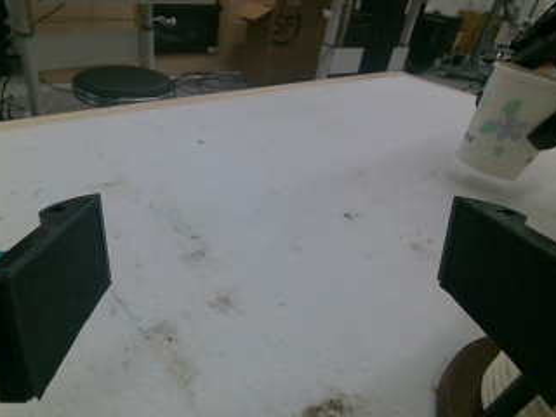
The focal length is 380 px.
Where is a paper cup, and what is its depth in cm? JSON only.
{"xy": [525, 96], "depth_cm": 27.7}
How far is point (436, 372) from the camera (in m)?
0.169
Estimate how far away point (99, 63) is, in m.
1.718
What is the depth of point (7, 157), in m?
0.286
